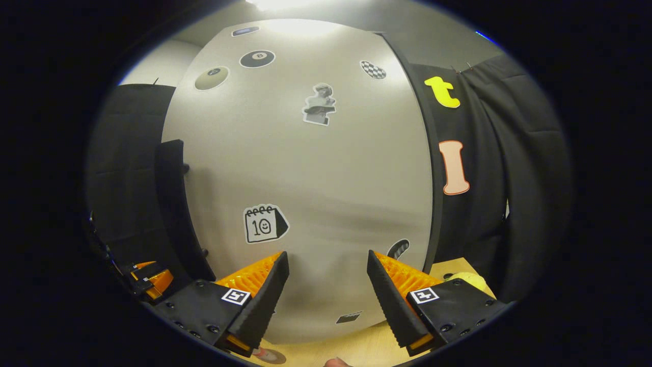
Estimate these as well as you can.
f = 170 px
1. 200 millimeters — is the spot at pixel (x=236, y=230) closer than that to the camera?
Yep.
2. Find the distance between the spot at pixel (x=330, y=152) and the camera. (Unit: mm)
Depth: 162 millimeters.
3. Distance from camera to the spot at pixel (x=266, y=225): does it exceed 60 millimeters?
Yep.
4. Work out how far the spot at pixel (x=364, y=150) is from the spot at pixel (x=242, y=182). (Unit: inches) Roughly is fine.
Around 5 inches.
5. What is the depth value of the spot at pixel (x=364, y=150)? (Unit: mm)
The spot at pixel (x=364, y=150) sits about 175 millimeters away.
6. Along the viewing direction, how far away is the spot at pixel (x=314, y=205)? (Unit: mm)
Around 157 millimeters.
